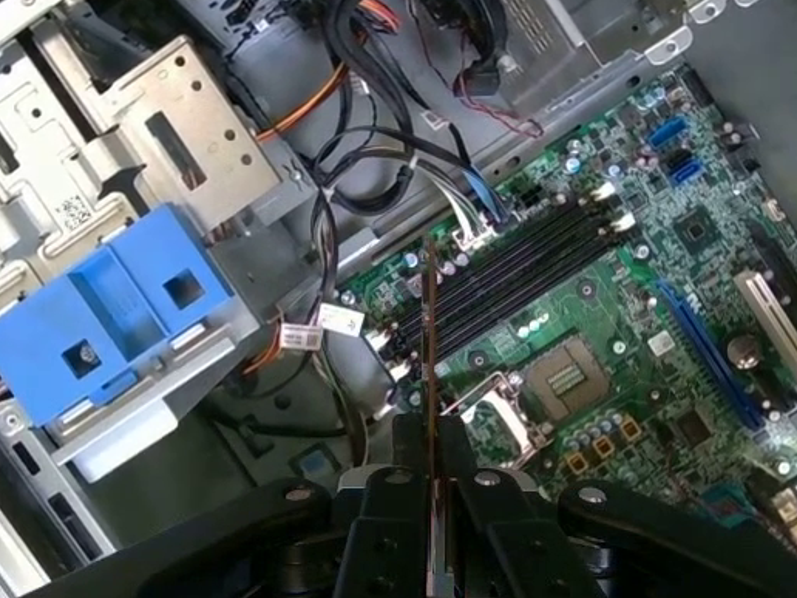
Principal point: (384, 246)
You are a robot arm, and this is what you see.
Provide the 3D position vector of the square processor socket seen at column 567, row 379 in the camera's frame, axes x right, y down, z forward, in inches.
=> (4.2, 3.1, 14.2)
